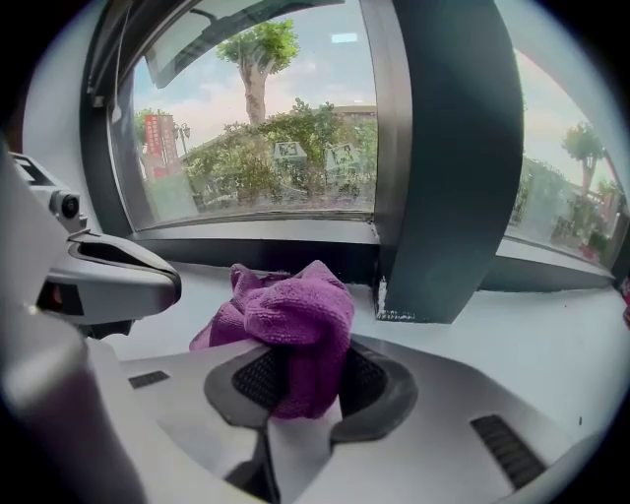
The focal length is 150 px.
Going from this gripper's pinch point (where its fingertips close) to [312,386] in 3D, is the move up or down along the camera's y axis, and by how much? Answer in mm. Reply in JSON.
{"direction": "down", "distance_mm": 28}

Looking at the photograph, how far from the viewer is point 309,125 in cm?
15.8

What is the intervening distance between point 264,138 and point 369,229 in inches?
7.84

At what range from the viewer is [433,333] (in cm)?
10.0

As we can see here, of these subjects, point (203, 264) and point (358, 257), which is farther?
point (203, 264)

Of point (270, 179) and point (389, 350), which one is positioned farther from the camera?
point (270, 179)

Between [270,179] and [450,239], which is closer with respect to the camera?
[450,239]

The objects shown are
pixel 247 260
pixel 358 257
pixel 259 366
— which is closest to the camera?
pixel 259 366

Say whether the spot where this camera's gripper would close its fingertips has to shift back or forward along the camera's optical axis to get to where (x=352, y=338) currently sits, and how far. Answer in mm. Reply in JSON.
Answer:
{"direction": "back", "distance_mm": 23}

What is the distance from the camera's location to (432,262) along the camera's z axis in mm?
79

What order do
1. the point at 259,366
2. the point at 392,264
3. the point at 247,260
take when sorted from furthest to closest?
the point at 247,260, the point at 392,264, the point at 259,366

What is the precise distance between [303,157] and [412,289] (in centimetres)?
20.3

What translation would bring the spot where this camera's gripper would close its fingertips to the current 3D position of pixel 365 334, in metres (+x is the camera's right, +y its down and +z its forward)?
(0.048, 0.009, 0.004)

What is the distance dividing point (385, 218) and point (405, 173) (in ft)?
0.163

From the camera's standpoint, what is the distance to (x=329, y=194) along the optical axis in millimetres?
201

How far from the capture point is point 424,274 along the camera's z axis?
84 mm

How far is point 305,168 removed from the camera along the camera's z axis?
0.624 feet

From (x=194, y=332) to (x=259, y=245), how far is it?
117 millimetres

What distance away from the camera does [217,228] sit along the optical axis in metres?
0.212

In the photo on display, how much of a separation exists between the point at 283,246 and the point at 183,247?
19.9 cm

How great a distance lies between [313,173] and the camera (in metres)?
0.192

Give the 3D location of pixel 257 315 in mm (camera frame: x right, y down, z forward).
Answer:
(-33, 33, 78)

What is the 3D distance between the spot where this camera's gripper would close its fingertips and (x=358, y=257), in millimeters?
80

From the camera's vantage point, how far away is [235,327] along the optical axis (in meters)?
0.096

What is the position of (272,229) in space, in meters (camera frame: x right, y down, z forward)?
(-0.054, -0.035, 0.180)

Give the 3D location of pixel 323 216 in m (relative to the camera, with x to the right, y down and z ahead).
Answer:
(0.011, -0.059, 0.206)

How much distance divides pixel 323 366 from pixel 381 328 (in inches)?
2.55
